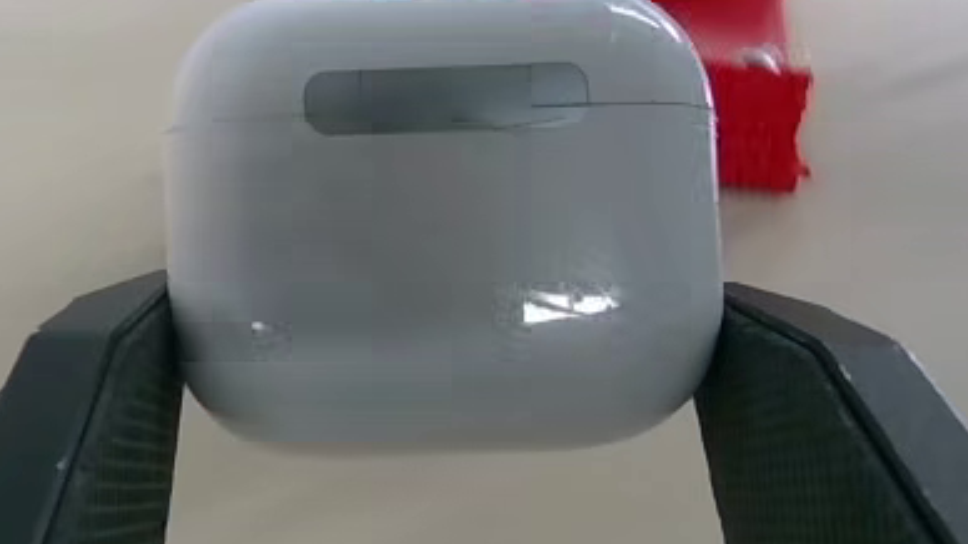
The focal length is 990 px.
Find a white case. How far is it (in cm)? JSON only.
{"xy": [447, 235], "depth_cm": 9.0}
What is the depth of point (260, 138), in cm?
9.0
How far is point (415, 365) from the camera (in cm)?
9.0
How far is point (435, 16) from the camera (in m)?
0.090
